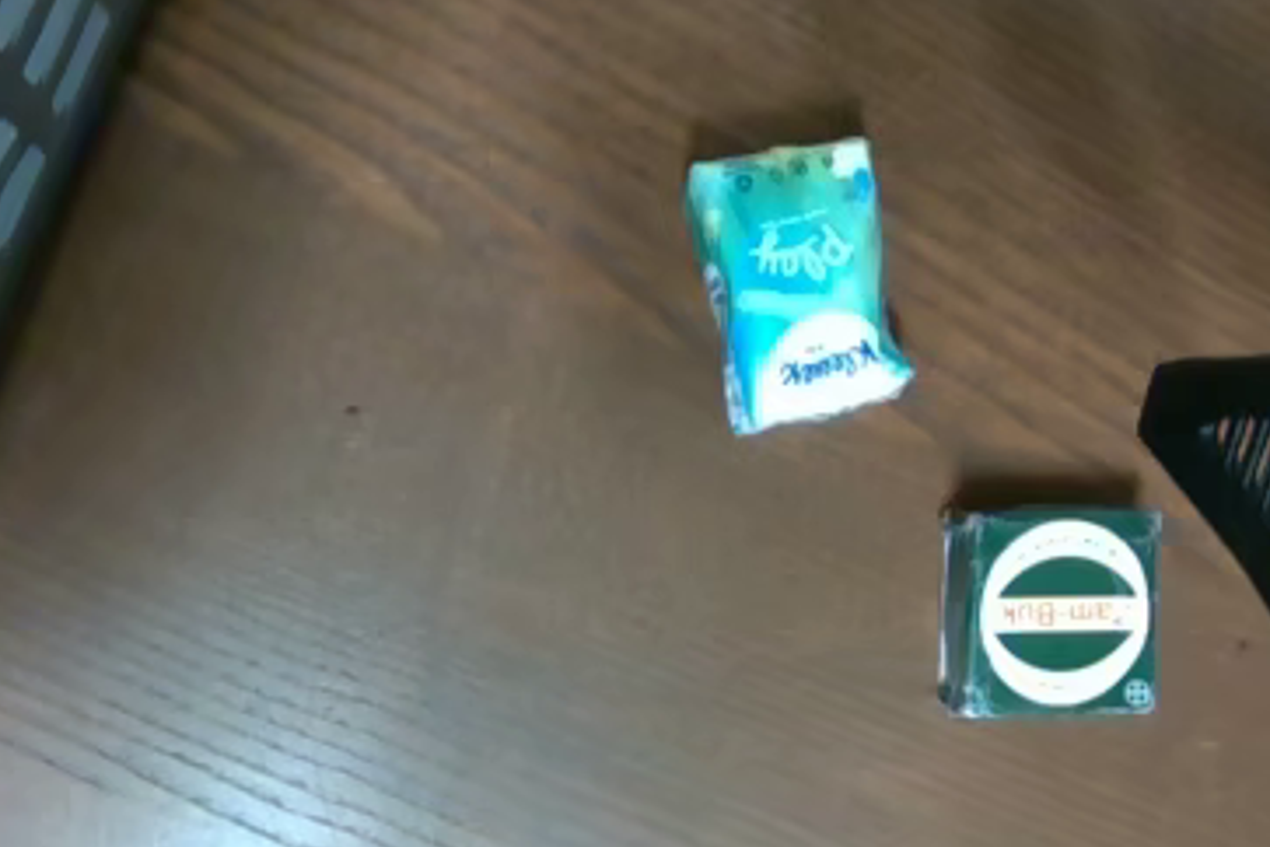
the small green box at (1051, 568) est. width: 7 centimetres.
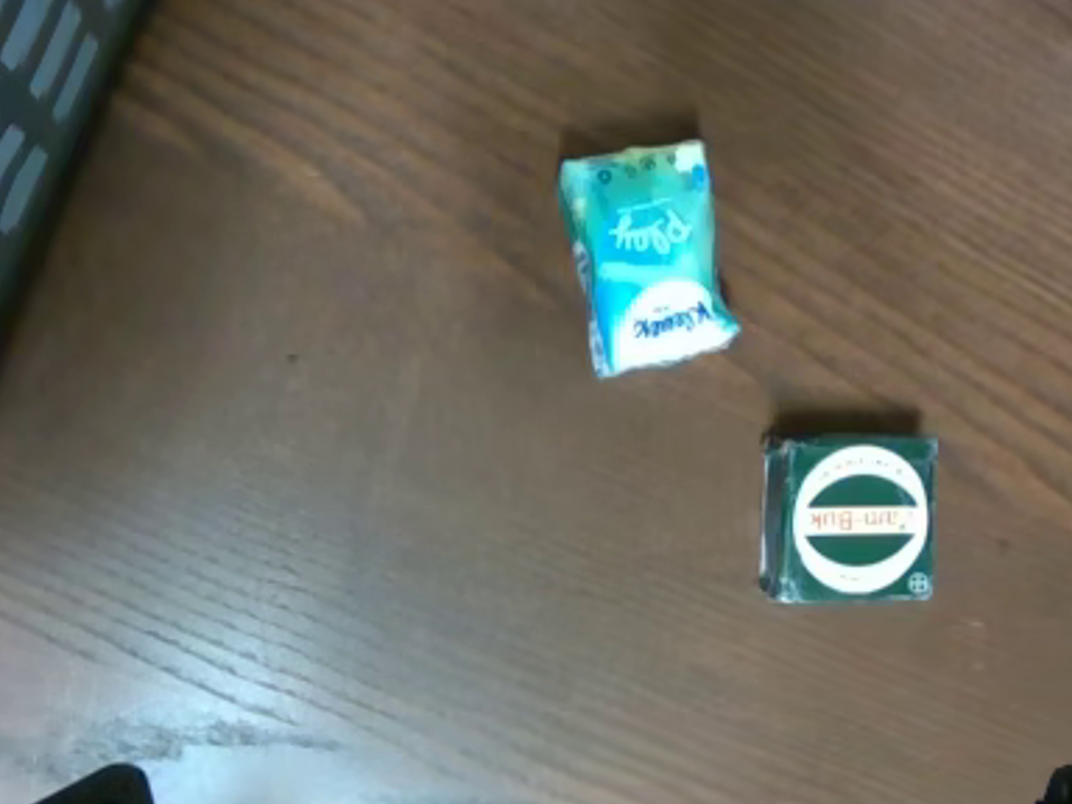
the dark-green box at (850, 484) est. width: 7 centimetres.
